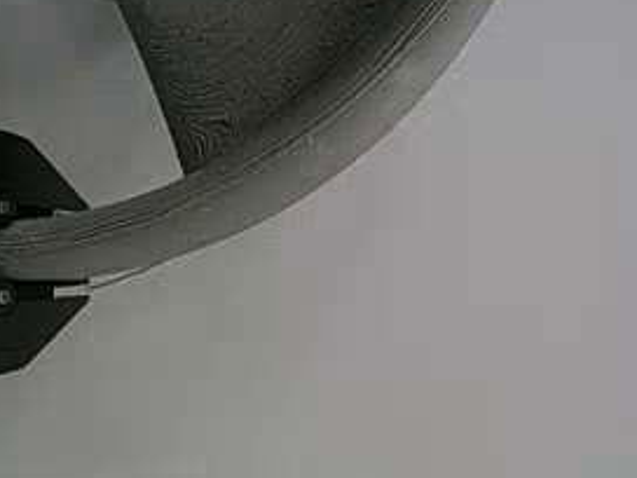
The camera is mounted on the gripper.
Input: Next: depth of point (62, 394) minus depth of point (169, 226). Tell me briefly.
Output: About 0.131 m.
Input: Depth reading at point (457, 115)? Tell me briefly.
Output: I'd say 0.235 m.
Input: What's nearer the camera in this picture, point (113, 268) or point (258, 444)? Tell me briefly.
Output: Point (113, 268) is nearer.
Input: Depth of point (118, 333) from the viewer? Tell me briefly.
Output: Looks like 0.238 m.
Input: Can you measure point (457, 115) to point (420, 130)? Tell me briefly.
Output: Best guess: 0.018 m.
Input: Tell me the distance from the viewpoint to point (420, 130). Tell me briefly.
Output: 0.236 m, roughly.
